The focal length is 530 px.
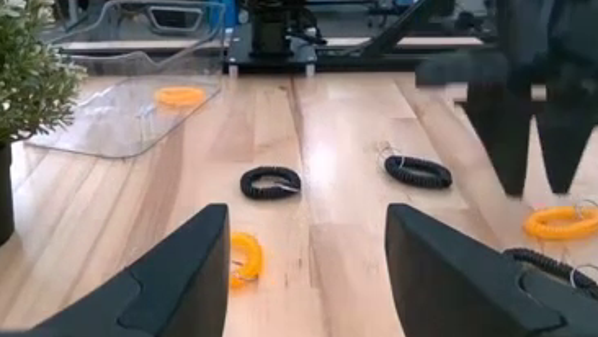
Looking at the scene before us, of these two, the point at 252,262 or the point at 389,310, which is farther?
the point at 252,262

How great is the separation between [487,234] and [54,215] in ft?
1.15

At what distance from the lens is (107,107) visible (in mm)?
636

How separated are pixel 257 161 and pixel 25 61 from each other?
9.64 inches

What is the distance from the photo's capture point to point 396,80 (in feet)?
2.42

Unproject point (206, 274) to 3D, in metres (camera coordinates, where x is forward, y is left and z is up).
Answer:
(0.082, 0.014, -0.016)

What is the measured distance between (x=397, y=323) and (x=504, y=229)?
14.5cm

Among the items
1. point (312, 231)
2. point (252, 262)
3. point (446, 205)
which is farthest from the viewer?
point (446, 205)

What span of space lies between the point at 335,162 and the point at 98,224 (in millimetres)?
229

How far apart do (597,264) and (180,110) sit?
446 mm

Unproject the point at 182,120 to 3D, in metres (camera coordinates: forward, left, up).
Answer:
(0.605, 0.136, 0.056)

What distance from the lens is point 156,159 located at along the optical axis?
0.52 meters

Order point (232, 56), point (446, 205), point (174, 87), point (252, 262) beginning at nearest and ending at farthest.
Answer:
point (252, 262) < point (446, 205) < point (174, 87) < point (232, 56)

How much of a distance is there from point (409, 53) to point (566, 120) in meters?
0.43

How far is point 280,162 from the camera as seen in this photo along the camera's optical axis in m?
0.52

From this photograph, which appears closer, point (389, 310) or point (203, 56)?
point (389, 310)

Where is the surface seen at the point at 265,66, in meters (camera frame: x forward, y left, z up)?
(0.749, 0.049, 0.146)

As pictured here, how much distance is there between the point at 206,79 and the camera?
2.408 ft

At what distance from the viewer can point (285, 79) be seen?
73.8 cm

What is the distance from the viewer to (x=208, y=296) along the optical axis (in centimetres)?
8.4

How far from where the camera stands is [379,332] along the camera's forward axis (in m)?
0.33

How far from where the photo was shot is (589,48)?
0.33 metres

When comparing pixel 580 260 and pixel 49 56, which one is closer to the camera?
pixel 49 56
